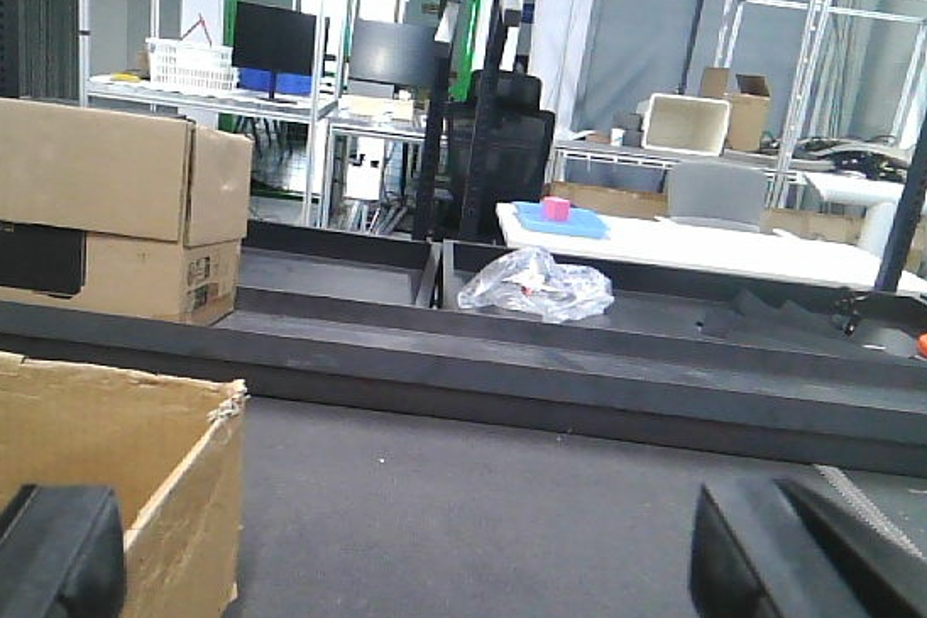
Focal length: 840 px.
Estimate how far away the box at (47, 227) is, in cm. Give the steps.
Actual size: about 21.8 cm
Opposite edges: (39, 303), (62, 106)
Size in pixels = sqrt((62 - 39)^2 + (303 - 106)^2) = 198 px
Distance = focal length * actual size / size in pixels = 840 * 21.8 / 198 = 92.5 cm
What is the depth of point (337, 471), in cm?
79.6
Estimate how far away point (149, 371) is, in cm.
91.8
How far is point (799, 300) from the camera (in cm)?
191.1
